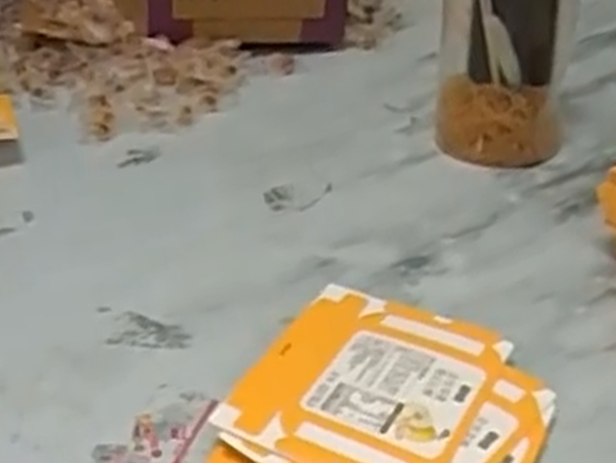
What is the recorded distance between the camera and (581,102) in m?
1.049

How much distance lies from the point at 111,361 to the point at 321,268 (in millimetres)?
185

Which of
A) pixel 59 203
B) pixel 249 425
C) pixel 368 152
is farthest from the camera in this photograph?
pixel 368 152

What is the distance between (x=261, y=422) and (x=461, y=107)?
16.33 inches

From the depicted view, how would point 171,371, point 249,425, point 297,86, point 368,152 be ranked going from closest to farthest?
1. point 249,425
2. point 171,371
3. point 368,152
4. point 297,86

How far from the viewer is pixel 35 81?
1090mm

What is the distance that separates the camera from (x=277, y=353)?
0.668m

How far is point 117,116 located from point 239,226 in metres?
0.231

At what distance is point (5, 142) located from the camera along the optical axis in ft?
3.013

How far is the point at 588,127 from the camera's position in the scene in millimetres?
1015

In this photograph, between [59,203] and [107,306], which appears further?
[59,203]

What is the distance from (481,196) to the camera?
0.881m

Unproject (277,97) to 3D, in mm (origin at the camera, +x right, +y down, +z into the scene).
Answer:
(-32, -140, 1065)

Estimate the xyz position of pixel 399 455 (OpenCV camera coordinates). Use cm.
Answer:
(5.3, 13.1, 60.0)

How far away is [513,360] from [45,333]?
32.5 centimetres

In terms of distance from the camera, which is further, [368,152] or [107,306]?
[368,152]

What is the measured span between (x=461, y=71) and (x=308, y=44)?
0.236m

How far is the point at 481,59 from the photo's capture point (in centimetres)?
94.1

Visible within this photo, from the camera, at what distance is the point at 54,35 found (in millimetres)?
1083

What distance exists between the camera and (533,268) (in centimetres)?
78.6

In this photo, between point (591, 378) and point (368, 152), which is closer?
point (591, 378)

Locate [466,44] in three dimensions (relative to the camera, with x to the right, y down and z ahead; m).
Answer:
(0.144, -0.171, 0.946)

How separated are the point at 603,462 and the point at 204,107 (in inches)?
22.78
